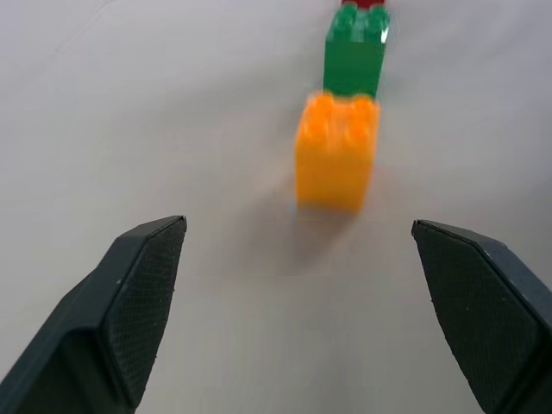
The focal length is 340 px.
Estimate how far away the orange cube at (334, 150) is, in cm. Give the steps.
Actual size: about 3.5 cm
Opposite edges: (295, 148), (376, 154)
Size in the image = sqrt((376 - 295)^2 + (154 - 148)^2) = 81 px
Distance from the camera = focal length * actual size / size in the image = 340 * 3.5 / 81 = 14.7 cm
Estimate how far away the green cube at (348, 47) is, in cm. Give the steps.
Actual size: about 3.4 cm
Opposite edges: (326, 44), (383, 54)
Size in the image = sqrt((383 - 326)^2 + (54 - 44)^2) = 58 px
Distance from the camera = focal length * actual size / size in the image = 340 * 3.4 / 58 = 19.9 cm
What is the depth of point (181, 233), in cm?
10.0
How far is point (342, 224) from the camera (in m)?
0.165
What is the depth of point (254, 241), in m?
0.163
